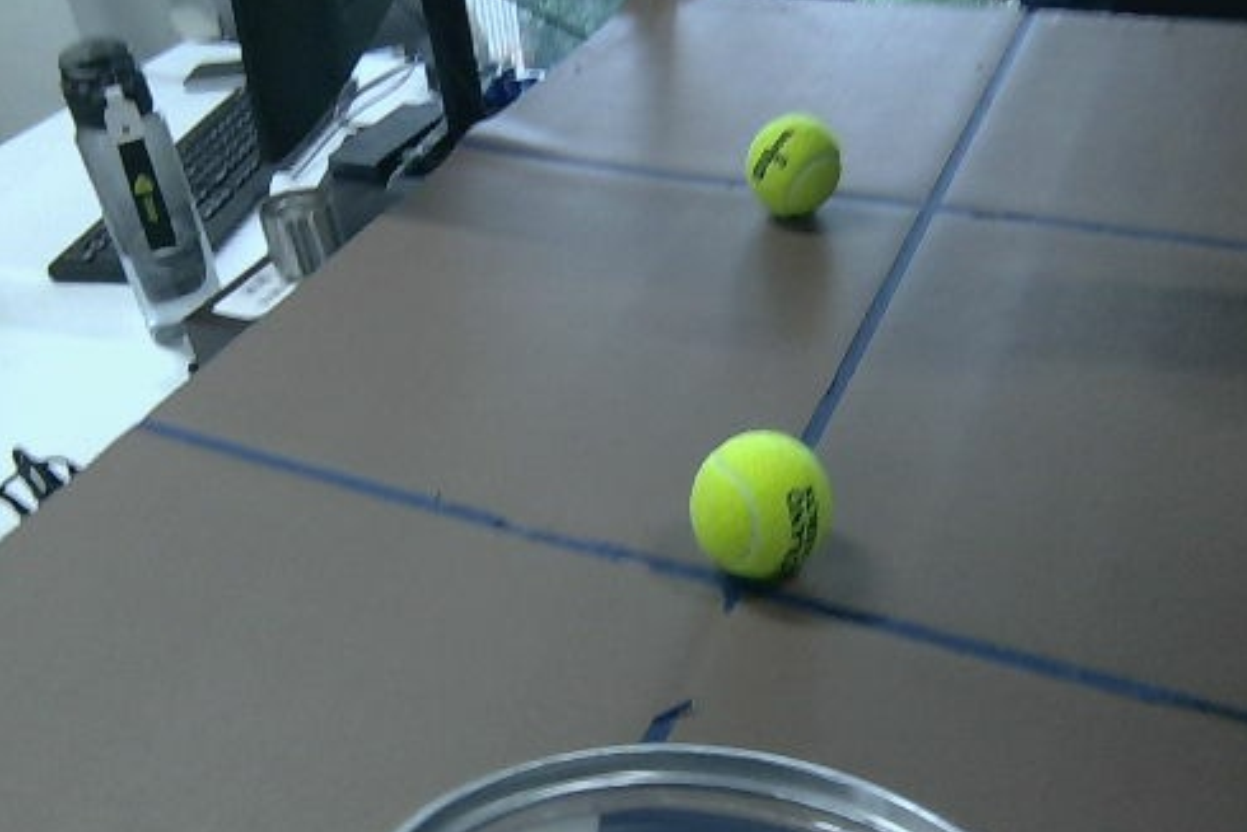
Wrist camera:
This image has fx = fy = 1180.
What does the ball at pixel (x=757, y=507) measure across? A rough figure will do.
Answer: 0.07 m
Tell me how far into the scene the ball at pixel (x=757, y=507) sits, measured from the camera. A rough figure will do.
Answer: 0.56 m
